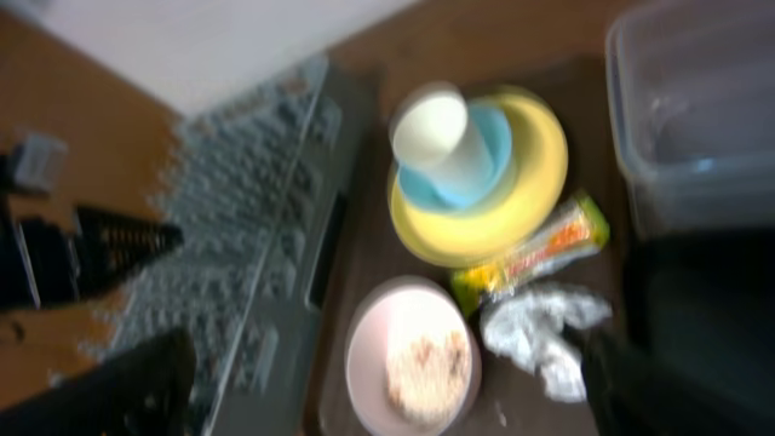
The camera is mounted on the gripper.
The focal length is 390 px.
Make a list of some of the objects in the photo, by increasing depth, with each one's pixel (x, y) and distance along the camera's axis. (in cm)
1. crumpled clear plastic wrapper: [526, 327], 29.0 cm
2. yellow snack wrapper: [577, 229], 30.6 cm
3. clear plastic container: [692, 82], 30.8 cm
4. pink bowl: [400, 310], 35.3 cm
5. yellow plate: [538, 167], 36.2 cm
6. blue bowl: [493, 125], 36.7 cm
7. white cup: [434, 135], 37.3 cm
8. gray dish rack: [190, 290], 61.9 cm

